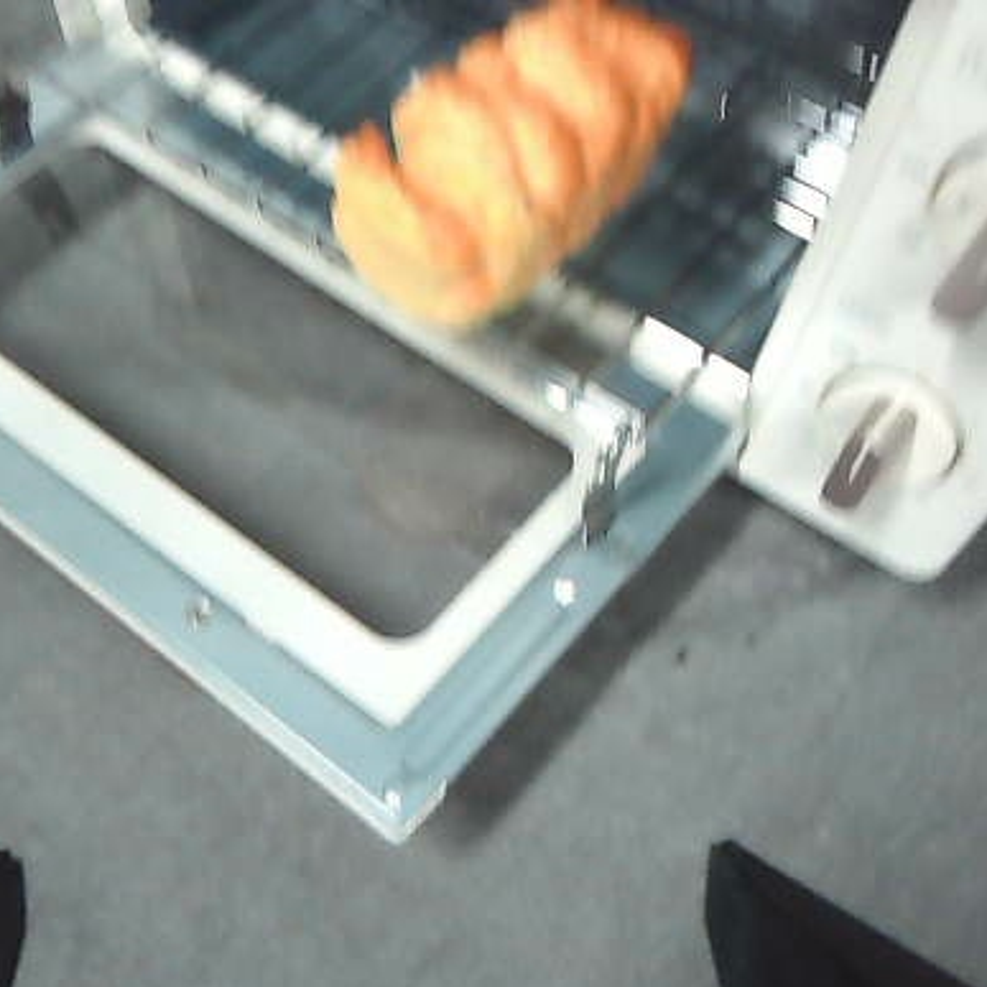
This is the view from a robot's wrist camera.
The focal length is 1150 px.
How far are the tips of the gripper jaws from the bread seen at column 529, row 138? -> 22.8 centimetres
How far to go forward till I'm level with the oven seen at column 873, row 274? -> 17.2 centimetres
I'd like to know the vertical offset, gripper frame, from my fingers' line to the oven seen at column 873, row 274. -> 4.8 centimetres up
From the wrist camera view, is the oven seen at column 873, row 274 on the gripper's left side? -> no
